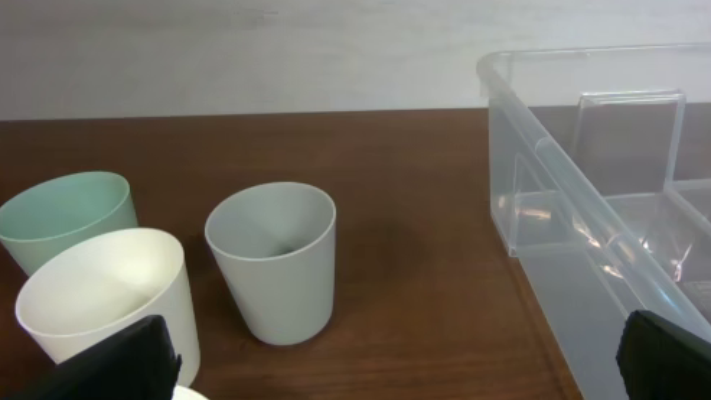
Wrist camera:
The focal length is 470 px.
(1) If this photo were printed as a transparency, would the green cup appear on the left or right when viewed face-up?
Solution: left
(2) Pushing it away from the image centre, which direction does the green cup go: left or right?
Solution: left
